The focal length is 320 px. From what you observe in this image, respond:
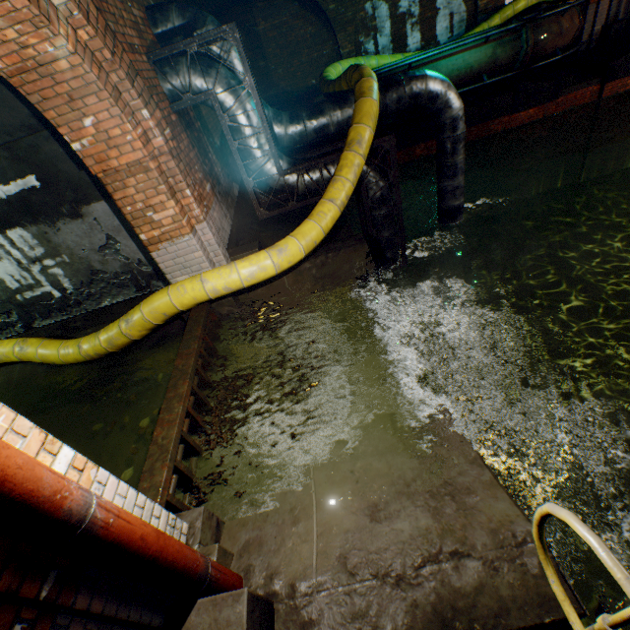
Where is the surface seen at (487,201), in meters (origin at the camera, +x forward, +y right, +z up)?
(13.44, 7.37, 4.85)

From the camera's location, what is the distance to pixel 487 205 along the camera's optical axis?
44.4 ft

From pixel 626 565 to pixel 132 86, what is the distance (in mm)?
10154

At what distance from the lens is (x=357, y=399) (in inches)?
148

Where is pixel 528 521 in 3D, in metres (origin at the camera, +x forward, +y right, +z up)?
(2.03, 1.37, -1.33)

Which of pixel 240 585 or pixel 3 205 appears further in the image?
pixel 3 205

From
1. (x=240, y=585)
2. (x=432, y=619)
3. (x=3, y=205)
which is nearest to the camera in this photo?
(x=432, y=619)

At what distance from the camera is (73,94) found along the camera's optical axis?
3.09 meters

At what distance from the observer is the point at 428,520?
226 centimetres

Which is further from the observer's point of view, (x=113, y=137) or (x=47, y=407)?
(x=47, y=407)

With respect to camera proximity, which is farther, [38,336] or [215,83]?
[38,336]

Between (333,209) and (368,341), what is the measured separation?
2135 mm

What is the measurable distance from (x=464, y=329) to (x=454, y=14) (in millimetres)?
11313

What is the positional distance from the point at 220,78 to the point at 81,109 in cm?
235

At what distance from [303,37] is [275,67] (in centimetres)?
135

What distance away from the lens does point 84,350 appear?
4.91m

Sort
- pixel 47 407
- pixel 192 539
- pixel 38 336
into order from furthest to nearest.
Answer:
pixel 38 336
pixel 47 407
pixel 192 539

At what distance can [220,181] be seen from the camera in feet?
21.7

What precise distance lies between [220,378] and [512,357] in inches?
166

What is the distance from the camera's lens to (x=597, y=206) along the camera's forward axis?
1290 cm

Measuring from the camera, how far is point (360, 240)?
5.36 m

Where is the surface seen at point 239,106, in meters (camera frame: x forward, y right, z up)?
(4.99, -1.19, 3.30)

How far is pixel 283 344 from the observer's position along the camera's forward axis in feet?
15.2
